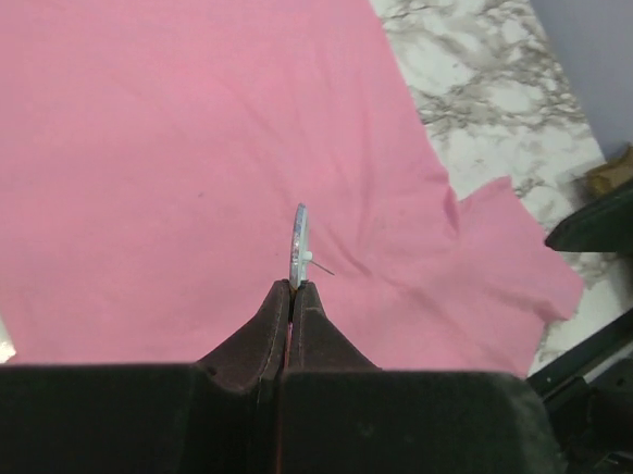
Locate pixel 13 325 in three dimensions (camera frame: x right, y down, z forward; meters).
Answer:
(-0.225, 0.066, 0.311)

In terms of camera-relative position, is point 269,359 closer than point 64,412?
No

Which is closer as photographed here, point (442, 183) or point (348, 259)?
point (348, 259)

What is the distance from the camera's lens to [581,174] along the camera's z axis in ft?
2.003

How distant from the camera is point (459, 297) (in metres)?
0.469

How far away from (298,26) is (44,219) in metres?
0.334

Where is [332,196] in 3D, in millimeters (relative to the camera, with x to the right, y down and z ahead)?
(16, -42, 442)

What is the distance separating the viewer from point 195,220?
0.382 metres

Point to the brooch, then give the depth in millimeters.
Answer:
(298, 245), 141 millimeters

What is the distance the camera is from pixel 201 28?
1.429 feet

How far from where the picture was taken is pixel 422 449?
0.030 metres

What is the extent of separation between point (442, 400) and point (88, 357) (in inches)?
13.93

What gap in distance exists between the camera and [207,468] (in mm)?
43

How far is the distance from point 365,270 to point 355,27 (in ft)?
0.982

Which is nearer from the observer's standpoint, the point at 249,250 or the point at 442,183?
the point at 249,250

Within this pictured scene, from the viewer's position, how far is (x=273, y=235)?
15.99 inches

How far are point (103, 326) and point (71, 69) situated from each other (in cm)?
23.0

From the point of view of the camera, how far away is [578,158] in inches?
24.29

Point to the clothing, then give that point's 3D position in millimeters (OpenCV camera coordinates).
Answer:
[159, 136], at (-144, -92, 389)
